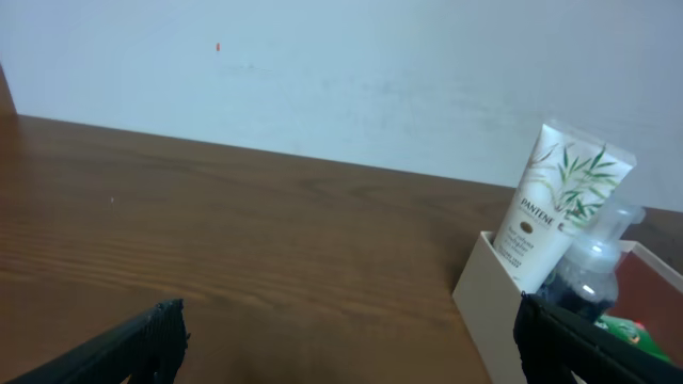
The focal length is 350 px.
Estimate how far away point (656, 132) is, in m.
0.603
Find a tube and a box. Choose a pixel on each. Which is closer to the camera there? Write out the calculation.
Tube: at (580, 166), depth: about 25.6 cm
Box: at (487, 293), depth: about 32.1 cm
Compare the depths: 25.6 < 32.1
Closer: tube
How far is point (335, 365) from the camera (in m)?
0.294
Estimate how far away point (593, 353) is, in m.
0.066
